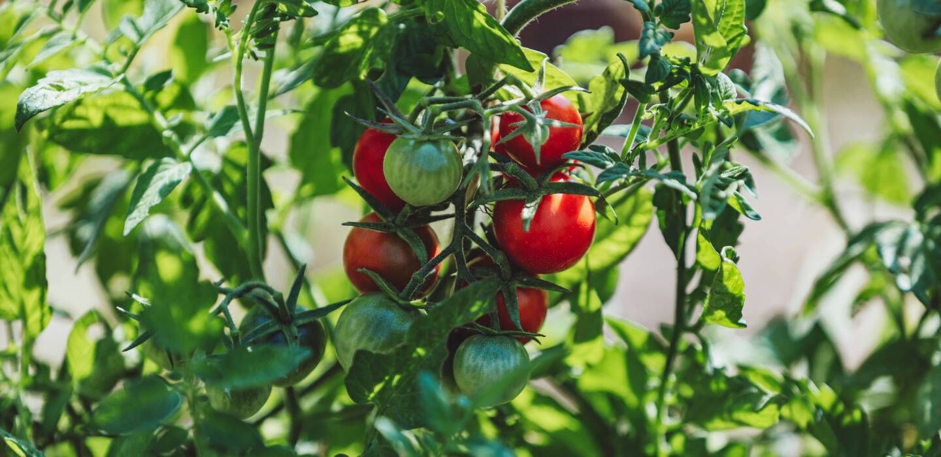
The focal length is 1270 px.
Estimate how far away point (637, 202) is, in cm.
48.6
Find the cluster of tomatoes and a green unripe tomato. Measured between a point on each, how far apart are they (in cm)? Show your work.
Cluster of tomatoes: pixel (517, 241), depth ≈ 40.1 cm
Green unripe tomato: pixel (304, 341), depth ≈ 42.0 cm
Difference across the image ≈ 7.8 cm
Depth difference = 42.0 - 40.1 = 1.9 cm
Total distance = √(difference across the image² + depth difference²) = √(7.8² + 1.9²) = 8.0 cm
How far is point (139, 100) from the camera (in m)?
0.480
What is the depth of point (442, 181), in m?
0.381
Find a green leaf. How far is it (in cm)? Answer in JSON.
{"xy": [414, 356], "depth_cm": 38.4}
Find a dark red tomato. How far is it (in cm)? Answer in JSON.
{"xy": [545, 232], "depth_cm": 39.9}
